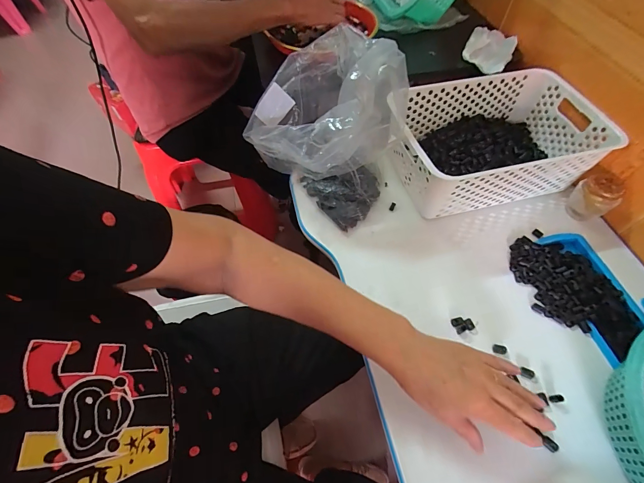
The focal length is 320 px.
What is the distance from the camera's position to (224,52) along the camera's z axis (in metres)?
0.800

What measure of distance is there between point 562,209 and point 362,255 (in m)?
0.370

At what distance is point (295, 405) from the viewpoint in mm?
634

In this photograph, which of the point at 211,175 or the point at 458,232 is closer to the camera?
the point at 458,232

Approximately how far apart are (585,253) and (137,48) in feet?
3.116

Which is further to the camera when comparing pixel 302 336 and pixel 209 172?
pixel 209 172

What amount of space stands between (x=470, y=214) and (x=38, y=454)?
22.05 inches

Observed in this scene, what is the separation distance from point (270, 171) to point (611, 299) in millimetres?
748

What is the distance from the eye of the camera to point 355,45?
1.530 feet

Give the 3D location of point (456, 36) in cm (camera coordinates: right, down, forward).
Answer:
(30.1, -45.7, 71.4)

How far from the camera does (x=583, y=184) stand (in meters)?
0.525

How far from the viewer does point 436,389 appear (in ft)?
1.015

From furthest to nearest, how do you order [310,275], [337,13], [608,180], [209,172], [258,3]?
[209,172]
[337,13]
[258,3]
[608,180]
[310,275]

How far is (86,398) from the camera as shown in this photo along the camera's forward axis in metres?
0.205

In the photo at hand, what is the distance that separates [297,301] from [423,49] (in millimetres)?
675

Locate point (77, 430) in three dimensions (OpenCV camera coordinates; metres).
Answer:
(-0.149, 0.115, 0.195)

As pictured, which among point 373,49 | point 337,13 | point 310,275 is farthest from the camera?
point 337,13

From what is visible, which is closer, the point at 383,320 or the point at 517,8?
the point at 383,320

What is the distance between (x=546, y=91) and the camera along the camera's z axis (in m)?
0.592

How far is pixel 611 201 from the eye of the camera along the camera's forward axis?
1.630 ft

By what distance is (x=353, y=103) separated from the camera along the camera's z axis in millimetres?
454

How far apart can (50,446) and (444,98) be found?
25.95 inches

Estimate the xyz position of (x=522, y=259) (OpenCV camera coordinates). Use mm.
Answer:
(303, 27, 484)
